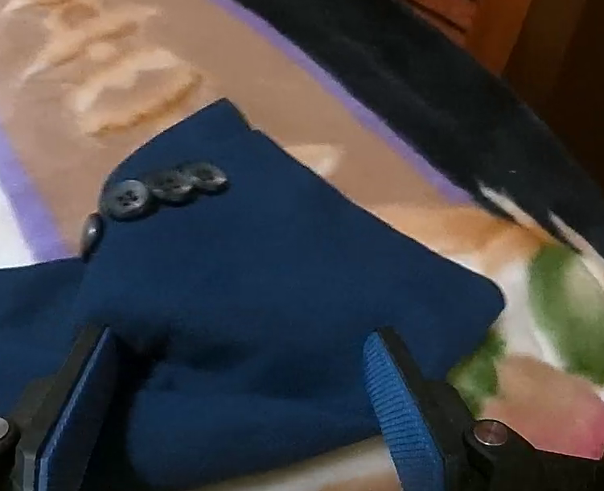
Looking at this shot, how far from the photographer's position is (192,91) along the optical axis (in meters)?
0.217

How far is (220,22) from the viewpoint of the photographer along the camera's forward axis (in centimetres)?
24.8

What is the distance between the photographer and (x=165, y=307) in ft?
0.428

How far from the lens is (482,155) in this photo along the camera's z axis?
227 millimetres

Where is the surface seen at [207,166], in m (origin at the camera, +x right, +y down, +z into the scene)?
(-0.033, -0.028, 0.170)

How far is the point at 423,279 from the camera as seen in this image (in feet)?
0.519

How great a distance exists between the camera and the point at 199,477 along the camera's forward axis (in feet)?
0.374

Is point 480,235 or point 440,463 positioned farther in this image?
point 480,235

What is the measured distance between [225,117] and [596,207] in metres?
0.202

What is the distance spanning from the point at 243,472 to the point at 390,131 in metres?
0.160

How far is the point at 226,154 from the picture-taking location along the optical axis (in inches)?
7.07

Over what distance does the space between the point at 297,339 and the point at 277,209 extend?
0.049m

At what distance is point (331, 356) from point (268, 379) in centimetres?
1.9

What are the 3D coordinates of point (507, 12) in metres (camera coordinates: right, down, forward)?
(0.139, -0.147, 0.278)

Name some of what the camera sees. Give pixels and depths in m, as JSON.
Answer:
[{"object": "blanket", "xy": [100, 50], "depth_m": 0.229}, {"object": "cuff", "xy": [254, 266], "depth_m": 0.147}]

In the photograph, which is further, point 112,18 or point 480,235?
point 112,18

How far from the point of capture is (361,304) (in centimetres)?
14.5
